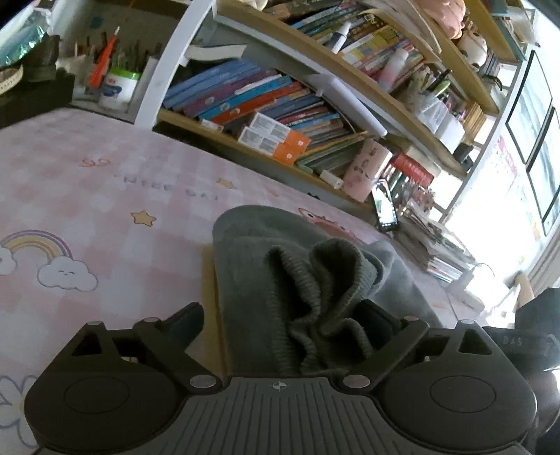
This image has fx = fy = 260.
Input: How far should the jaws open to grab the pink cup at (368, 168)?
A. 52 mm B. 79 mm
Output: B.
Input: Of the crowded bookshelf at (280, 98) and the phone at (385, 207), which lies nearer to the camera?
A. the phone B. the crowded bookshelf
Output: B.
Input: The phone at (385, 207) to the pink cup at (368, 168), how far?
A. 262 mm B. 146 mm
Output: B.
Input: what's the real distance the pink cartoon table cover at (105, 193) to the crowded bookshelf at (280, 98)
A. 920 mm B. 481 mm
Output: B.
